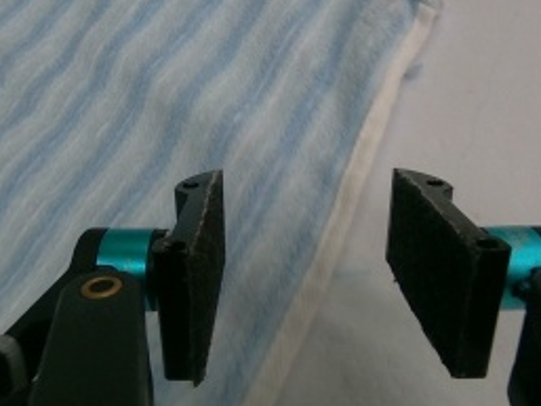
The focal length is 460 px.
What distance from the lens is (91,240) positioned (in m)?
0.082

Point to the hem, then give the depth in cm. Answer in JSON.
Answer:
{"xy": [348, 224], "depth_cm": 13.7}

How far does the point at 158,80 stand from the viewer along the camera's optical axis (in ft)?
0.537

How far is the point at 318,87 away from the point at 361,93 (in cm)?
1.5

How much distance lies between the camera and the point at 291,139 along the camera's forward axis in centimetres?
15.0

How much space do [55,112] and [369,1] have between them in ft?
0.408

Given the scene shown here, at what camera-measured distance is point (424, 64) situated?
0.161 meters

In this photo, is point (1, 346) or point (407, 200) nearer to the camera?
point (1, 346)

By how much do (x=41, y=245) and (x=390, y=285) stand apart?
105 mm

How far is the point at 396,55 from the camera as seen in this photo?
16.3 centimetres

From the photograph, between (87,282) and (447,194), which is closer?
(87,282)

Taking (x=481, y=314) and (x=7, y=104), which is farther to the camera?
(x=7, y=104)

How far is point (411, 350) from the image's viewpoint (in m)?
0.121

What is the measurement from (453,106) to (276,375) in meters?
0.102

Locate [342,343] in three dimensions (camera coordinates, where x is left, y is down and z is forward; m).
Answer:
(-0.019, 0.037, 0.123)

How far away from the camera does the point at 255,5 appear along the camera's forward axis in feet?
0.581

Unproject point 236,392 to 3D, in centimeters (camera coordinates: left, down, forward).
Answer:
(0.9, 4.9, 11.9)

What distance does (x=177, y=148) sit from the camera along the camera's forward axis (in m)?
0.151
